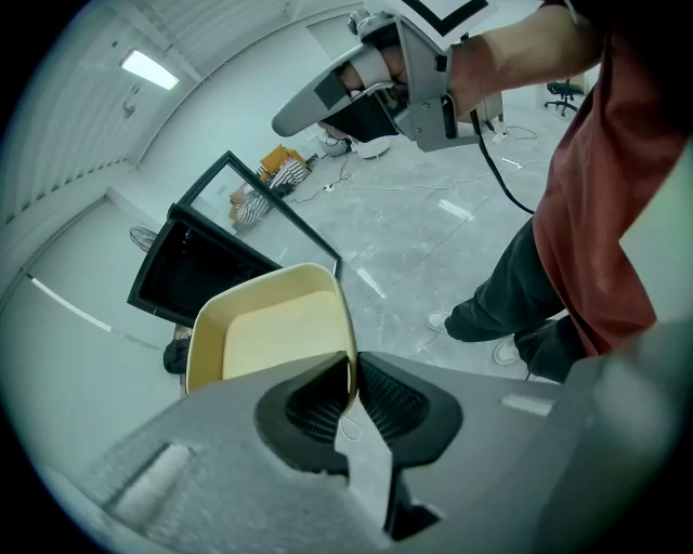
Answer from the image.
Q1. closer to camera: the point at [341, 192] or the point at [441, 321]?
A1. the point at [441, 321]

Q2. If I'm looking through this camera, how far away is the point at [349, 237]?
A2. 140 cm

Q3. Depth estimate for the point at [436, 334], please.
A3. 76 cm

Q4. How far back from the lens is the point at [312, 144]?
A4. 261 cm

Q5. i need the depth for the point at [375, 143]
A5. 174 cm

